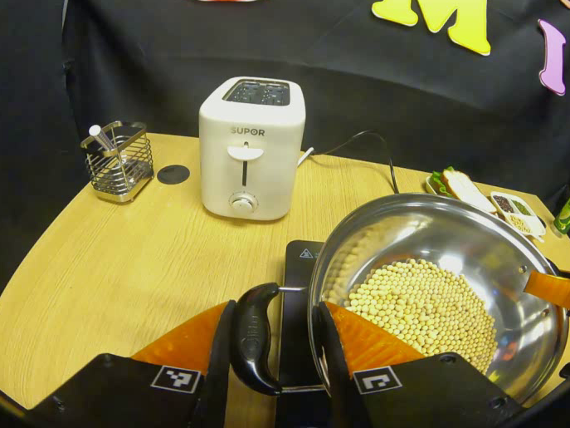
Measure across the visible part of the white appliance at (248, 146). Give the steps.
Actual span ≈ 10.9 cm
Opposite edges: (200, 141), (298, 153)
Span in the image = √((298 - 200)² + (153 - 141)²) = 99 px
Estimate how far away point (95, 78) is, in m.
0.46
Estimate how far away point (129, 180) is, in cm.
32.2
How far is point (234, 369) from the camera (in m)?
0.09
